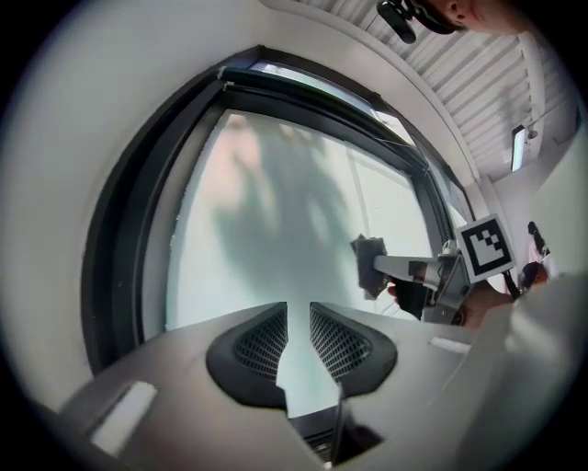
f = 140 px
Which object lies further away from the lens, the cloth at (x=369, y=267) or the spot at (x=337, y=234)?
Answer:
The spot at (x=337, y=234) lies farther out.
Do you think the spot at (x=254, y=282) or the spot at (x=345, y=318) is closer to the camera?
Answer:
Closer: the spot at (x=345, y=318)
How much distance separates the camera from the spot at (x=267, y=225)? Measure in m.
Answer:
0.247 meters or so.
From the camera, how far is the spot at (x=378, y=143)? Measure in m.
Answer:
Its depth is about 0.375 meters.
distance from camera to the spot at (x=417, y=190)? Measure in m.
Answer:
0.511 meters, roughly.
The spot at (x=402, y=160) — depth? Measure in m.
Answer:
About 0.436 meters from the camera.
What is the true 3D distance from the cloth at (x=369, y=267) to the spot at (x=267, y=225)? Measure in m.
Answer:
~0.186 meters
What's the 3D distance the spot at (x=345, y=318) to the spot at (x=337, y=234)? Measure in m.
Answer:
Just about 0.232 meters.
